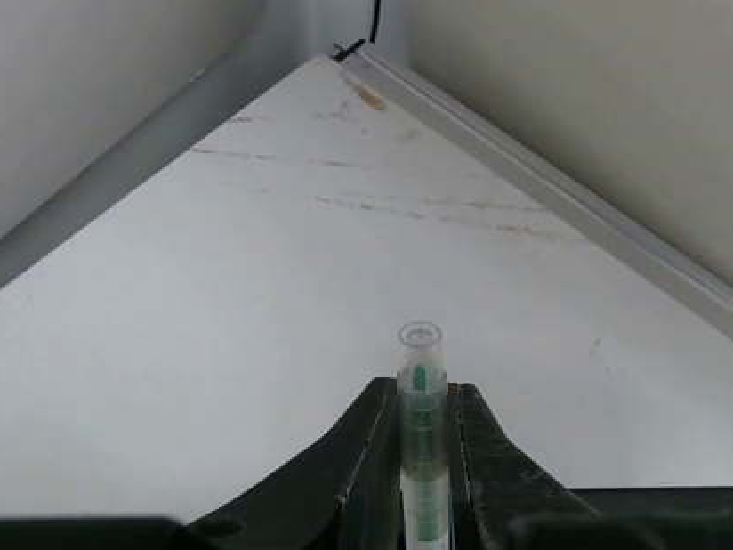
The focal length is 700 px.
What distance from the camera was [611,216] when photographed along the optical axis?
0.482 meters

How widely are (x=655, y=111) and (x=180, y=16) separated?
0.346 m

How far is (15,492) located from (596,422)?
0.322 m

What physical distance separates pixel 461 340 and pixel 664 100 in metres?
0.191

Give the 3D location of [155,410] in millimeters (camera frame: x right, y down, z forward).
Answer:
(-117, 76, 401)

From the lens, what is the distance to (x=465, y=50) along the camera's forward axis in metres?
0.518

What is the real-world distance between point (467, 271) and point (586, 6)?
17.5cm

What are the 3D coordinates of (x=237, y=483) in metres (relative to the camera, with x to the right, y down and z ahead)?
(-0.069, 0.113, 0.380)

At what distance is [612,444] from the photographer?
0.394 m

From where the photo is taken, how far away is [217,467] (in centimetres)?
38.5

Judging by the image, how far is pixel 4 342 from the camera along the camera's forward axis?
420 millimetres

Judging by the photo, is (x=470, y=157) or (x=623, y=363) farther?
(x=470, y=157)

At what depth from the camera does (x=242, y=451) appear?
389 mm

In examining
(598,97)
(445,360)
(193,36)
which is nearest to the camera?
(445,360)

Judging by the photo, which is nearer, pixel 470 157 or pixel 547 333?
pixel 547 333

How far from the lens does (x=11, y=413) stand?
0.399m

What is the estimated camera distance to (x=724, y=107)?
0.381m

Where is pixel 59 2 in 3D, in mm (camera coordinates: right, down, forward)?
(-180, -161, 446)

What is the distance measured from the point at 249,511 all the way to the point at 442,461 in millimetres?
59

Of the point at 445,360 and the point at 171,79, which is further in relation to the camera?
the point at 171,79

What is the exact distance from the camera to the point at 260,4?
2.010 ft

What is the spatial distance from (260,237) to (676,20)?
0.278 m

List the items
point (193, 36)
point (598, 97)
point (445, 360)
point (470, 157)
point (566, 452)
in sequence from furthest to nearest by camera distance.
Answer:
point (193, 36)
point (470, 157)
point (598, 97)
point (445, 360)
point (566, 452)
